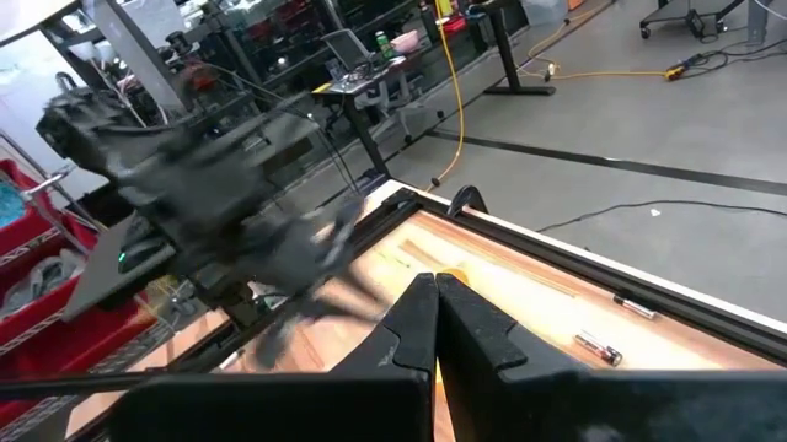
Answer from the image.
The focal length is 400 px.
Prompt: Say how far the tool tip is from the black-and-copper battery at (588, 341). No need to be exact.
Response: The gap between the jaw tips and the black-and-copper battery at (588, 341) is about 15 in.

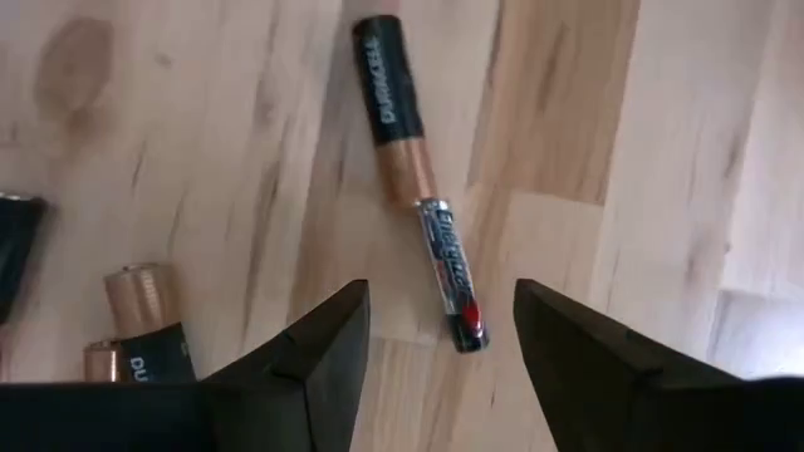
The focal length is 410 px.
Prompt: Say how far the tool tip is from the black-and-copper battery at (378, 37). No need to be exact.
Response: The gap between the jaw tips and the black-and-copper battery at (378, 37) is about 3 in.

